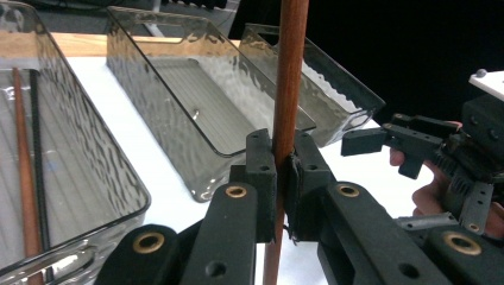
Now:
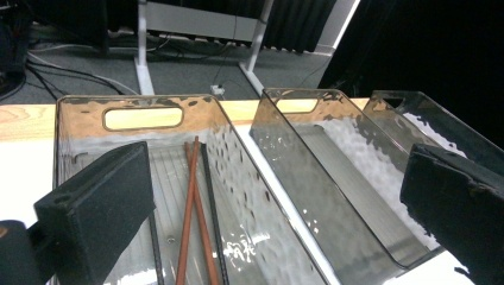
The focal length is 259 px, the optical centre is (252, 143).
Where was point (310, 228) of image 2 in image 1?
[163, 147]
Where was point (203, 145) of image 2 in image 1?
[34, 71]
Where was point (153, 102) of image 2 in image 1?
out of view
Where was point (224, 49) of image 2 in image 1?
[121, 0]
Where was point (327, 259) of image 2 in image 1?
[178, 172]
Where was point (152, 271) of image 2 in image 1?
out of view
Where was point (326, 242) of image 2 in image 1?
[175, 156]
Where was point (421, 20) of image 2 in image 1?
out of view
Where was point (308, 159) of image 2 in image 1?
[150, 74]
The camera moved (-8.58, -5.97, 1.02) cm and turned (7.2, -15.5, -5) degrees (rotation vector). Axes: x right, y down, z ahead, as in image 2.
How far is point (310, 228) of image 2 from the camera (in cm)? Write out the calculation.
Match in image 1: (163, 147)
Lens distortion: small
Without the rotation = (163, 147) rotated by (-7.2, 15.5, 5) degrees = (235, 174)
Shift in x = 235 - 310 = -75 px
Pixels from centre = 235 - 252 = -17 px
Depth = (focal length × move right - pixels from centre × move ahead) / shift = (259 × (-8.58) - (-17) × 1.02) / (-75) = (-2222.22 - (-17.34)) / (-75) = -2204.88 / (-75) = 29.4 cm
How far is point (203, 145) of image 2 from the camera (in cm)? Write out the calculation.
Match in image 1: (34, 71)
Lens distortion: small
Without the rotation = (34, 71) rotated by (-7.2, 15.5, 5) degrees = (141, 101)
Shift in x = 141 - 203 = -62 px
Pixels from centre = 141 - 252 = -111 px
Depth = (focal length × move right - pixels from centre × move ahead) / shift = (259 × (-8.58) - (-111) × 1.02) / (-62) = (-2222.22 - (-113.22)) / (-62) = -2109 / (-62) = 34.0 cm
